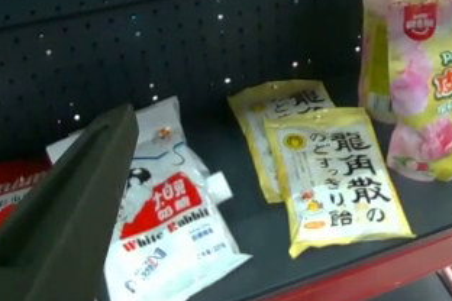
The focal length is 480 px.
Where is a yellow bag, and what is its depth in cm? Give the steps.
Position in the image: (335, 180)
Endpoints: (282, 189), (386, 169)
Apparent size = √((386 - 282)² + (189 - 169)²) = 106 px
Actual size ≈ 12.2 cm
Depth = focal length · actual size / apparent size = 480 · 12.2 / 106 = 55.2 cm
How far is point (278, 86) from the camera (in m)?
0.653
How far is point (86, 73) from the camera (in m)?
0.559
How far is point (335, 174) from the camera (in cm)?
53.2
